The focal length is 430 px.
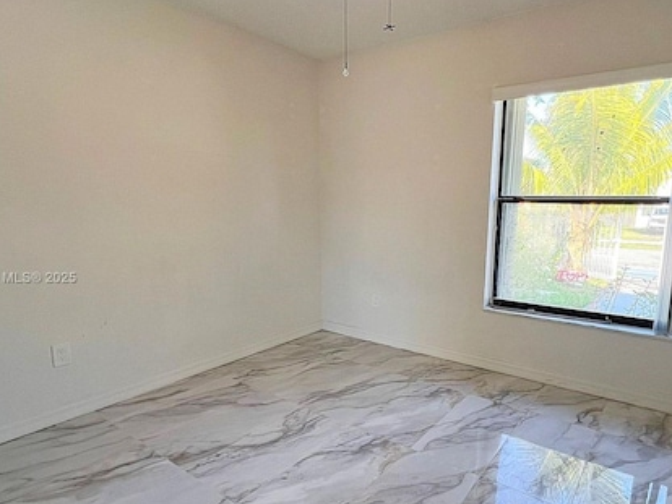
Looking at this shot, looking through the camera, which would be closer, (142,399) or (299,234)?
(142,399)

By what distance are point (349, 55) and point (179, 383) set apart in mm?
2864

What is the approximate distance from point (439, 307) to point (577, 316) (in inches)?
40.0

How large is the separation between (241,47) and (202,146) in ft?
2.65

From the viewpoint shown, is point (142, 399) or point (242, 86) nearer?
point (142, 399)

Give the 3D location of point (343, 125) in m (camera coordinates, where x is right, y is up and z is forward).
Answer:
(0.10, 1.08, 3.79)

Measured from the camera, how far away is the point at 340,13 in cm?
294

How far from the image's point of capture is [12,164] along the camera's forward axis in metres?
2.37

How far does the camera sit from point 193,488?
190 cm

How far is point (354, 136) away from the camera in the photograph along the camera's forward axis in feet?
12.2

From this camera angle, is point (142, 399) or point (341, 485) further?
point (142, 399)

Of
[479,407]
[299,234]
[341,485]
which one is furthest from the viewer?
[299,234]

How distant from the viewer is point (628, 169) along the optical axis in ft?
7.92

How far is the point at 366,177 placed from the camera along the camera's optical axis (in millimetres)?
3679

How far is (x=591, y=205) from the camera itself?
2.57 metres

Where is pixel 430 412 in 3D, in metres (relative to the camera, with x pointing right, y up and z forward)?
(0.58, -0.97, 2.46)

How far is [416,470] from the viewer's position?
6.32 ft

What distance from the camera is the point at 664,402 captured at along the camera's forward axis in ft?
7.52

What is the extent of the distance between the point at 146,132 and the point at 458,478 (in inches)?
104

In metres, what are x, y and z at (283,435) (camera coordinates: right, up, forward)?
(-0.27, -1.00, 2.30)

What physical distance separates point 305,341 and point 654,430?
2.68 m

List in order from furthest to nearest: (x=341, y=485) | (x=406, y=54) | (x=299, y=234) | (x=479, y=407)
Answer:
(x=299, y=234)
(x=406, y=54)
(x=479, y=407)
(x=341, y=485)

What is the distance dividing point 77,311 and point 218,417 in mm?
993
